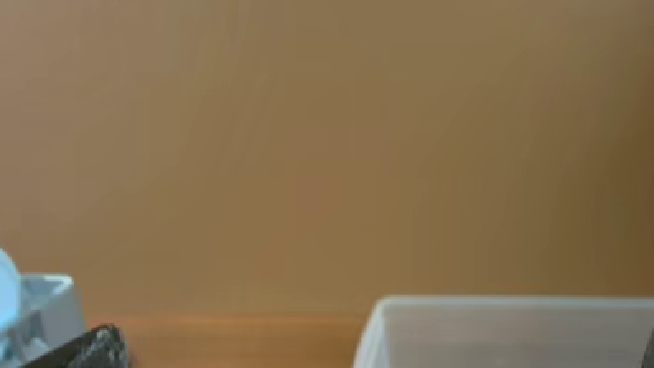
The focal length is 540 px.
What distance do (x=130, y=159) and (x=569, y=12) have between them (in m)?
0.540

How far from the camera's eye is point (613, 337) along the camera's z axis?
454 mm

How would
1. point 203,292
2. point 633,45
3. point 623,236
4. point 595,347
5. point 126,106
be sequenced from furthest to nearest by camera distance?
point 203,292
point 126,106
point 623,236
point 633,45
point 595,347

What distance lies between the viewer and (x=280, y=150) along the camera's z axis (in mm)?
646

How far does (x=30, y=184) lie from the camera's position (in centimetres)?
71.9

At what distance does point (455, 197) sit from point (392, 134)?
4.15 inches

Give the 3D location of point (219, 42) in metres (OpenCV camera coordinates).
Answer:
(-0.120, -0.163, 0.620)

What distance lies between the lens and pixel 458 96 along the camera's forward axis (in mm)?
589

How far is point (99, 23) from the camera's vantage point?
2.098 feet

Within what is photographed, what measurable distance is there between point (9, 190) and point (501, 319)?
626 mm

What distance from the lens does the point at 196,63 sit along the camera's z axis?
633mm

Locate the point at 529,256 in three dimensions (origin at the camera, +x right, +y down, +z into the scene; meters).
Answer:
(0.246, 0.088, 0.628)

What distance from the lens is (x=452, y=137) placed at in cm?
60.4

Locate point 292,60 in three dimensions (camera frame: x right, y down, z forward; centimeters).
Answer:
(-3.8, -14.1, 61.1)

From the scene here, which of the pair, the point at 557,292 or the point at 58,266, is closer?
the point at 557,292

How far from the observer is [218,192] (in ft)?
2.219

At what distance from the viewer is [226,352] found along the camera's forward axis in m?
0.640

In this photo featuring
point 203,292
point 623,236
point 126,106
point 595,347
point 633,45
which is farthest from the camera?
point 203,292

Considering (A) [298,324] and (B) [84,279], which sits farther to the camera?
(B) [84,279]

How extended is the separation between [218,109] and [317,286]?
25.0cm

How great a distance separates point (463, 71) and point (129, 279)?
0.503 metres

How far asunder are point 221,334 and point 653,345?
2.101 feet
